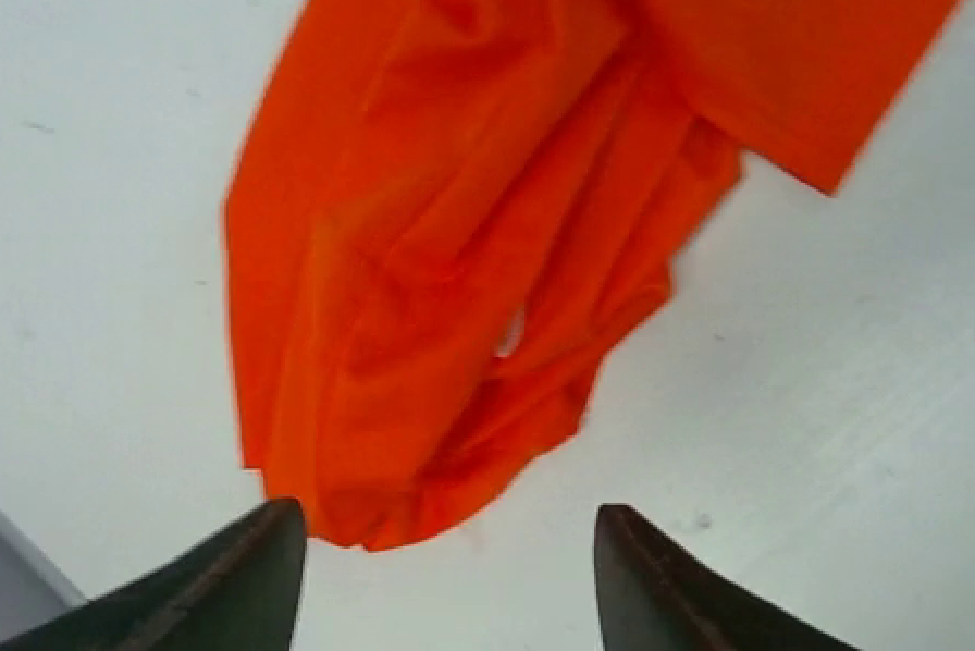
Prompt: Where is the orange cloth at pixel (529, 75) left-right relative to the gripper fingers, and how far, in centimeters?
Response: right by 2.2 centimeters

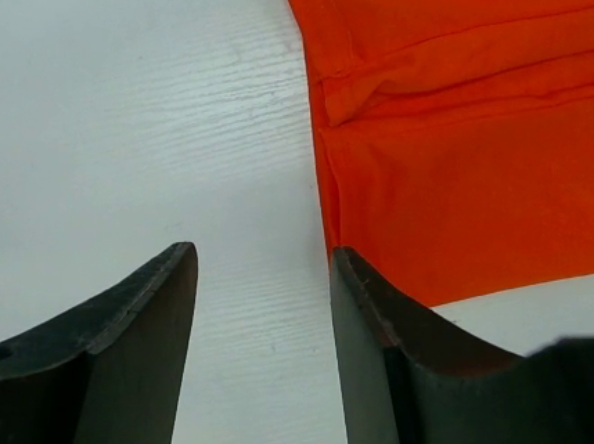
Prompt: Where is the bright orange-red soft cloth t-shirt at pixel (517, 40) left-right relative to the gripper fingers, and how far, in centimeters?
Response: right by 13.0 centimeters

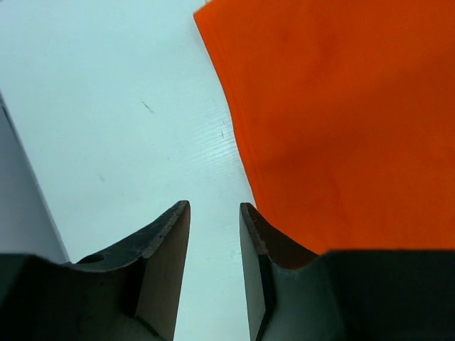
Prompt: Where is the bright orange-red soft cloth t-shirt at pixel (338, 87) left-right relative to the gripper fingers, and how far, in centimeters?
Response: right by 10.6 centimeters

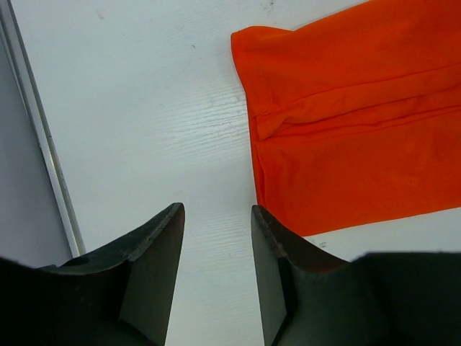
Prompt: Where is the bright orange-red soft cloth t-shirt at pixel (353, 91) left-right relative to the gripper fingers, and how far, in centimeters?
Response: right by 13.1 centimeters

